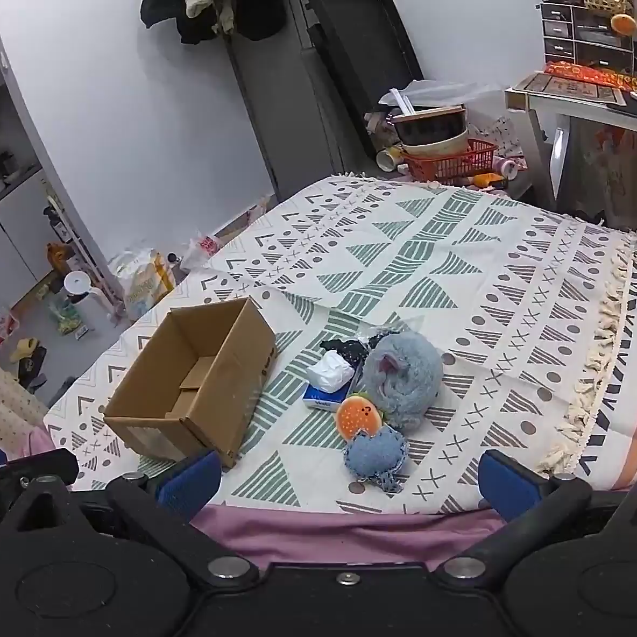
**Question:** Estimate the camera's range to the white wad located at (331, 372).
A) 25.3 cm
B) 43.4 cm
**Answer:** B

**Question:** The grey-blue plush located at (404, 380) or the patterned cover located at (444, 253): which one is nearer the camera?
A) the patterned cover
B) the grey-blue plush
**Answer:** B

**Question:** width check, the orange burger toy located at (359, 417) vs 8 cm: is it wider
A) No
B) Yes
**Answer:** A

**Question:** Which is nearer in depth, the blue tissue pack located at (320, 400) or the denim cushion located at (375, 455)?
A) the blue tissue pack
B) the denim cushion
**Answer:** B

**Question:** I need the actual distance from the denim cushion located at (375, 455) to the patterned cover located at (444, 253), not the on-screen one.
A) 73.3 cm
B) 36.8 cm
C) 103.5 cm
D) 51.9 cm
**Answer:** B

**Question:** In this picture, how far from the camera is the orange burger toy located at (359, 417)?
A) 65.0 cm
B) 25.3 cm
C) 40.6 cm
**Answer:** C

